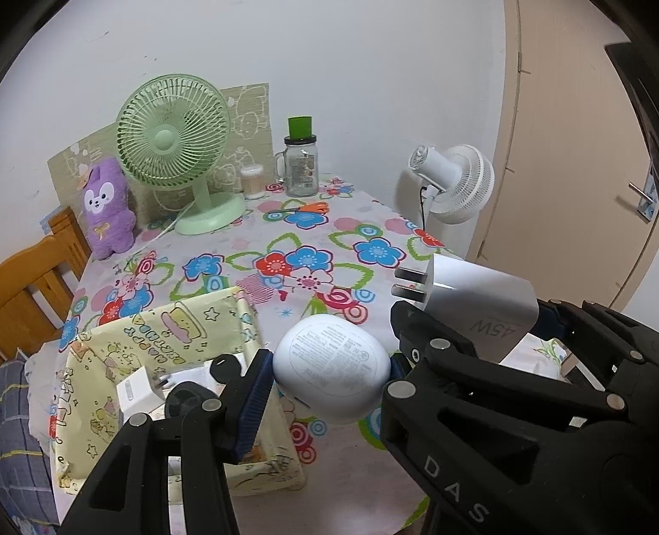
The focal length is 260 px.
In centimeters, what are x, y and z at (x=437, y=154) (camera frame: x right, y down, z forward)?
(32.7, -35.1, 69.3)

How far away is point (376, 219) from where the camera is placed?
0.504m

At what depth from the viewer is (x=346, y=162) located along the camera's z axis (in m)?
0.756

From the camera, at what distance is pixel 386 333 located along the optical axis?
0.951 ft

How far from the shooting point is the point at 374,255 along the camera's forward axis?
0.410 meters

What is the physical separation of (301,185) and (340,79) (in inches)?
13.71

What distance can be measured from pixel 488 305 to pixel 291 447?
0.412 ft

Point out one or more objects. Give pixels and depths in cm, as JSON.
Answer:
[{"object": "yellow cloth basket", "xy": [170, 331], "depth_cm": 20.1}, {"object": "worktop", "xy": [284, 246], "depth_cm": 43.3}, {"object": "white charger", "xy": [475, 306], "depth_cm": 9.7}, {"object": "white egg-shaped case", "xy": [331, 367], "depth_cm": 10.1}, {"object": "small white plug", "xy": [136, 392], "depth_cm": 17.6}]

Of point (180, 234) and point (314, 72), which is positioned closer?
point (180, 234)

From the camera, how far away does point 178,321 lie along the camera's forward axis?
20.1 cm

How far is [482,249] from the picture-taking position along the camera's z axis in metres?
1.263

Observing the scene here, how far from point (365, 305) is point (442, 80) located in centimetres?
90.2

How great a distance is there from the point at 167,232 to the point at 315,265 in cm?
36.6

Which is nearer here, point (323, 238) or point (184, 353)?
point (184, 353)

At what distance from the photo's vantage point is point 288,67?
1.668ft

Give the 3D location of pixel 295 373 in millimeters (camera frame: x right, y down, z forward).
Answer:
(-14, 43, 100)

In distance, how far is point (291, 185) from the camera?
1.884 ft

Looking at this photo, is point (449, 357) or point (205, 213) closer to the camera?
point (449, 357)
